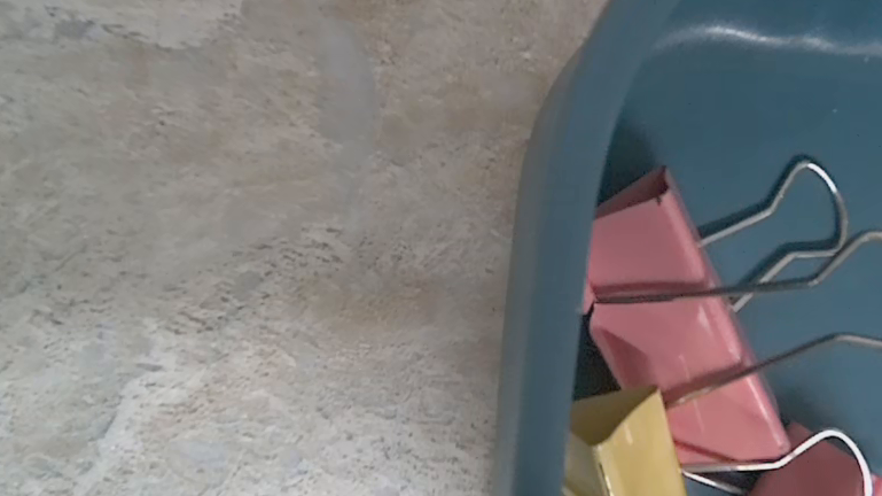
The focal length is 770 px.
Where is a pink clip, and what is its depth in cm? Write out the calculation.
Position in the image: (678, 343)
Edges: (608, 364), (731, 307)
Span in the image = √((731 − 608)² + (364 − 307)²) = 136 px
Real span ≈ 2.5 cm
Depth = focal length × real span / span in the image = 770 × 2.5 / 136 = 14.2 cm
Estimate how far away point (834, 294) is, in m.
0.158
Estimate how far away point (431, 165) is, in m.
0.138
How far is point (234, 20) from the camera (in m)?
0.127
